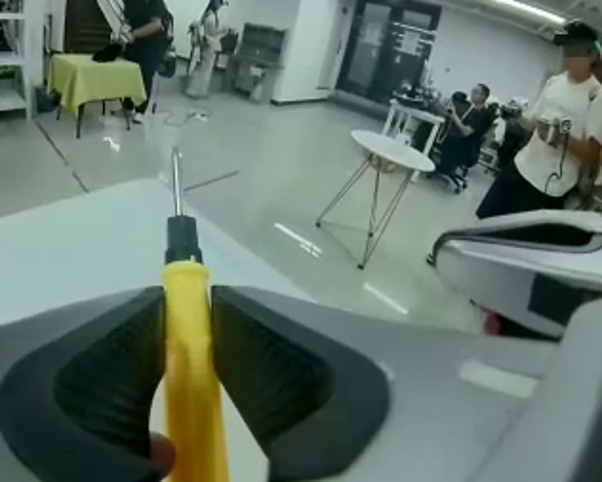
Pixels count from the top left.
[INFO] distance from camera to the surface at (341,113): 5.5m
[INFO] distance from camera to the surface at (343,88): 6.4m
[INFO] distance from camera to the surface at (124,235): 0.3m
[INFO] distance from camera to the surface at (341,284): 1.8m
[INFO] distance from camera to the surface at (362,82): 6.2m
[INFO] distance from camera to the surface at (380,82): 6.1m
